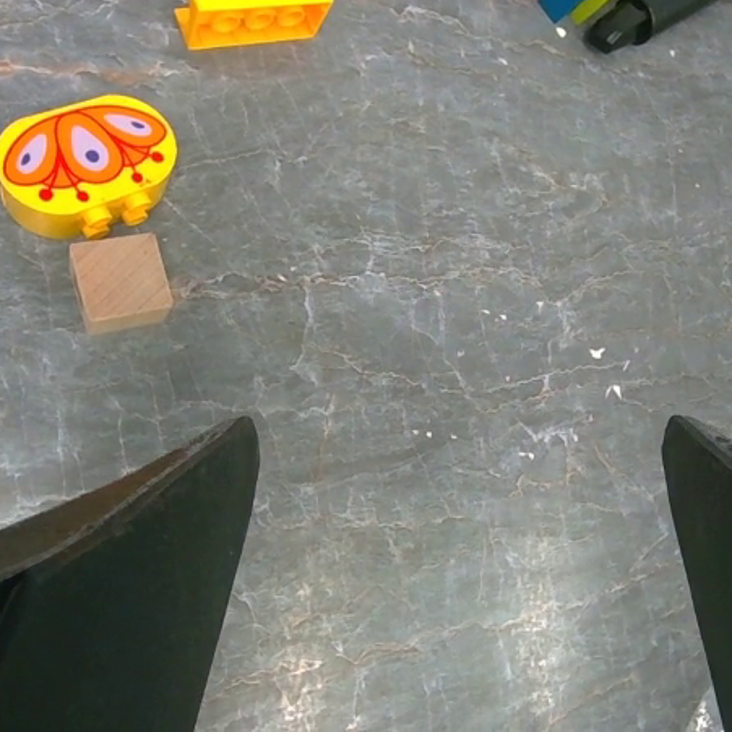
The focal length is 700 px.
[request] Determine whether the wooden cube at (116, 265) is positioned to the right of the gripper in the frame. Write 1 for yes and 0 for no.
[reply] 0
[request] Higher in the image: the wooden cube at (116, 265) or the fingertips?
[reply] the wooden cube at (116, 265)
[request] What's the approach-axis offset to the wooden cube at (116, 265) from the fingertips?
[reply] roughly 10.9 cm
